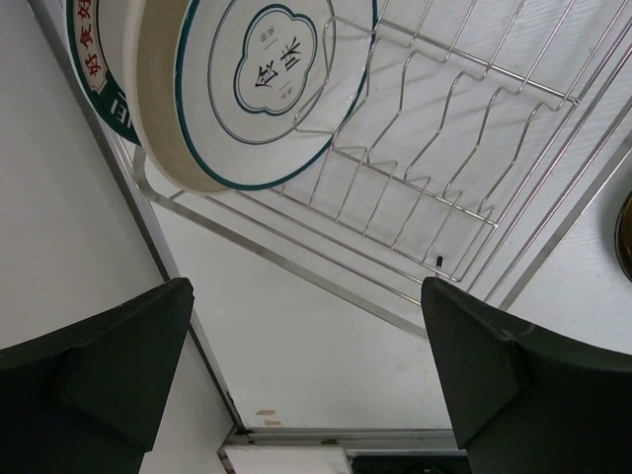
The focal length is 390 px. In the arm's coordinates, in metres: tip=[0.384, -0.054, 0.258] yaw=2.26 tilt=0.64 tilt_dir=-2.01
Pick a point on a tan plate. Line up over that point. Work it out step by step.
Tan plate: at (154, 20)
Spot straight below the gripper: (387, 183)
Error right in the image ≈ -0.086 m
Error up in the image ≈ 0.105 m
Image right, in the arm's axes = (cos(yaw), sin(yaw)) = (cos(2.26), sin(2.26)) = (-0.636, 0.772)
Image up, in the arm's axes = (-sin(yaw), cos(yaw)) = (-0.772, -0.636)
Move = error right × image right + error up × image up = -0.086 × (-0.636, 0.772) + 0.105 × (-0.772, -0.636) = (-0.026, -0.133) m
Goal = tip + move = (0.384, -0.054) + (-0.026, -0.133) = (0.358, -0.187) m
Distance to move = √((-0.026)² + (-0.133)²) = 0.136 m
Lined up before the move (within 0.02 m)? 0.136 ≥ 0.02, so no
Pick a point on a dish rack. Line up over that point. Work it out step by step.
Dish rack: at (477, 84)
Spot straight below the gripper: (387, 183)
Error right in the image ≈ 0.069 m
Error up in the image ≈ 0.085 m
Image right, in the arm's axes = (cos(yaw), sin(yaw)) = (cos(2.26), sin(2.26)) = (-0.636, 0.772)
Image up, in the arm's axes = (-sin(yaw), cos(yaw)) = (-0.772, -0.636)
Move = error right × image right + error up × image up = 0.069 × (-0.636, 0.772) + 0.085 × (-0.772, -0.636) = (-0.110, -0.001) m
Goal = tip + move = (0.384, -0.054) + (-0.110, -0.001) = (0.274, -0.055) m
Distance to move = √((-0.110)² + (-0.001)²) = 0.110 m
Lined up before the move (within 0.02 m)? 0.110 ≥ 0.02, so no
